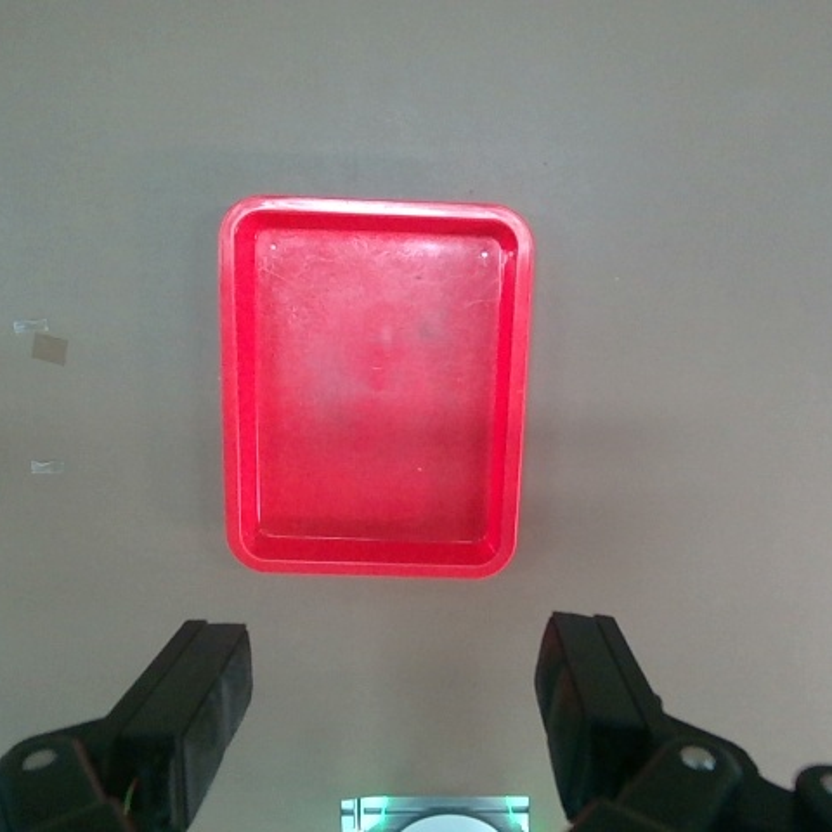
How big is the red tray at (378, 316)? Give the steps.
Real span ~ 33.1 cm
Edges: (365, 574), (378, 202)
Span in pixels = sqrt((378 - 365)**2 + (574 - 202)**2) = 372 px
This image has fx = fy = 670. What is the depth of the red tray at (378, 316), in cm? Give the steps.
Depth = focal length * real span / span in pixels = 670 * 33.1 / 372 = 59.6 cm
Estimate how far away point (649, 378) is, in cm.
61.7
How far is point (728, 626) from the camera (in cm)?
66.6
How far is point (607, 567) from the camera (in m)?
0.652
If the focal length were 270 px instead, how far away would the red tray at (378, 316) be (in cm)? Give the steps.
Depth = focal length * real span / span in pixels = 270 * 33.1 / 372 = 24.0 cm
